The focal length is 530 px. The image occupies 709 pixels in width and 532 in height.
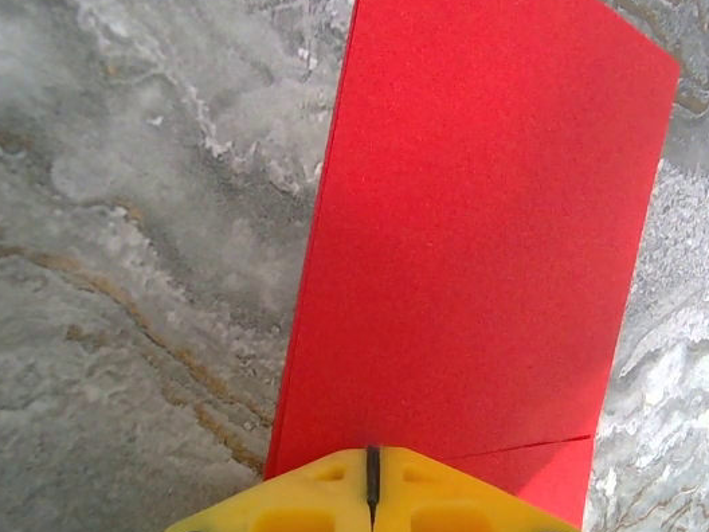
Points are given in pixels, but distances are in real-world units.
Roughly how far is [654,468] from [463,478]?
4.83 inches

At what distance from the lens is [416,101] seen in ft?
0.289

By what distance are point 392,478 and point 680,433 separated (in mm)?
141

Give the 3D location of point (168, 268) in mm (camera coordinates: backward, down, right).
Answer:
(-69, 0, -24)

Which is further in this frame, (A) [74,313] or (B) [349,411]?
(B) [349,411]

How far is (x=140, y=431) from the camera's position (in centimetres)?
7.0

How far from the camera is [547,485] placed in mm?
128

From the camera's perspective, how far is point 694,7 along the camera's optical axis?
0.134m

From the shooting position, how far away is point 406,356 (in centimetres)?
9.4

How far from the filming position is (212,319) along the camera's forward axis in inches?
2.91

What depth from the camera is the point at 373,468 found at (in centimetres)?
8.0

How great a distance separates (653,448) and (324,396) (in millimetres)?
129

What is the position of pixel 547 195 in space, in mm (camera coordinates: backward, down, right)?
(-110, -15, 40)

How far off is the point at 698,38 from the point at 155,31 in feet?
0.460

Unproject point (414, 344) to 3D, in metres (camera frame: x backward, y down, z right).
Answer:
(-0.095, 0.014, 0.011)

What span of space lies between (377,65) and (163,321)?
50 mm

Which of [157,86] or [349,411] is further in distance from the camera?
[349,411]

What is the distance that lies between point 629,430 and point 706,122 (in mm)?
91

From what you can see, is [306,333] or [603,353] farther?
[603,353]

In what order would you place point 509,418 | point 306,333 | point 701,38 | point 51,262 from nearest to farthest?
1. point 51,262
2. point 306,333
3. point 509,418
4. point 701,38

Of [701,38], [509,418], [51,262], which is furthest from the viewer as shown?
[701,38]

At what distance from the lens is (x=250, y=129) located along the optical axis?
0.239 feet

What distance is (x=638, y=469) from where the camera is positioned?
0.513ft
